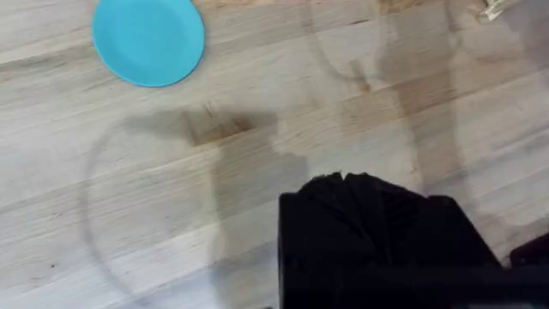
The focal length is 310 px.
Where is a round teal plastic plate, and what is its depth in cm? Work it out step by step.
Position in the image: (147, 40)
Edge pixels: (93, 43), (203, 43)
Size in the image = 203 - 93 = 110 px
True size: about 11.4 cm
Distance from the camera = focal length * true size / size in the image = 310 * 11.4 / 110 = 32.1 cm
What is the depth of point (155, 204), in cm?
35.2
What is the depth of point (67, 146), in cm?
33.0
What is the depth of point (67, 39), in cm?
32.8
